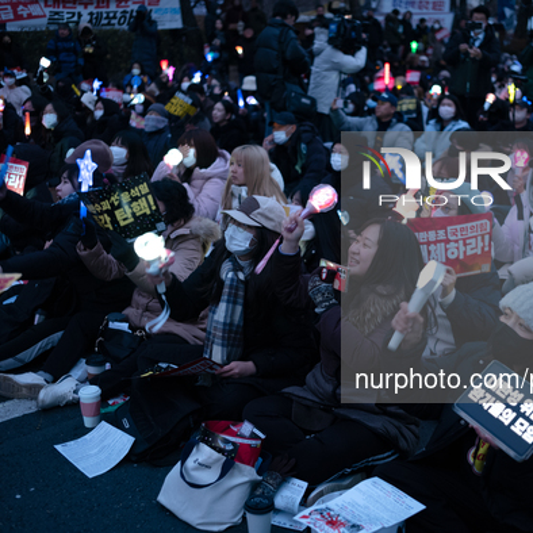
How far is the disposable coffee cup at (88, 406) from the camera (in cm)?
357.6
